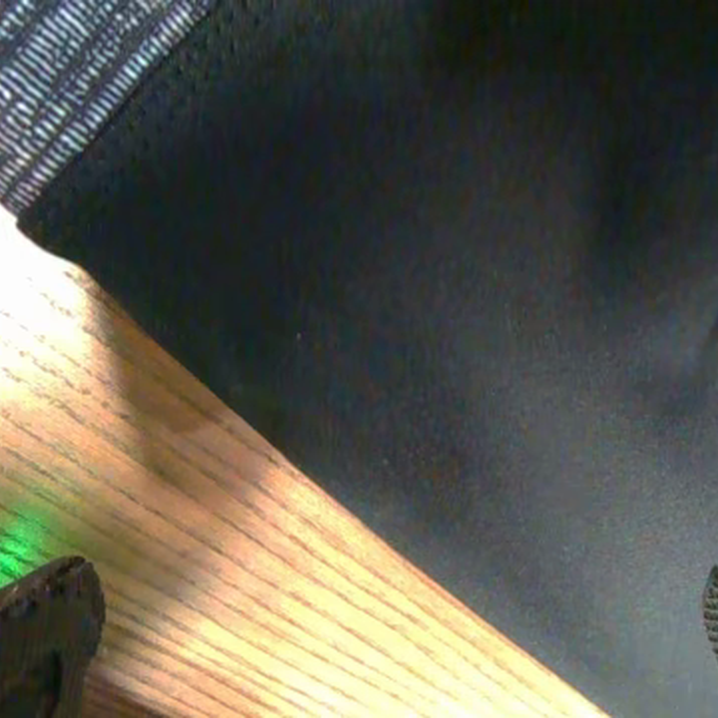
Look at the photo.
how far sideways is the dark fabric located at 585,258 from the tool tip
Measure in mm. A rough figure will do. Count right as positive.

+32

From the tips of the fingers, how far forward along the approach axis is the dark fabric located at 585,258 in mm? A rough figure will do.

39

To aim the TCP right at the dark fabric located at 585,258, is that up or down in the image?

up

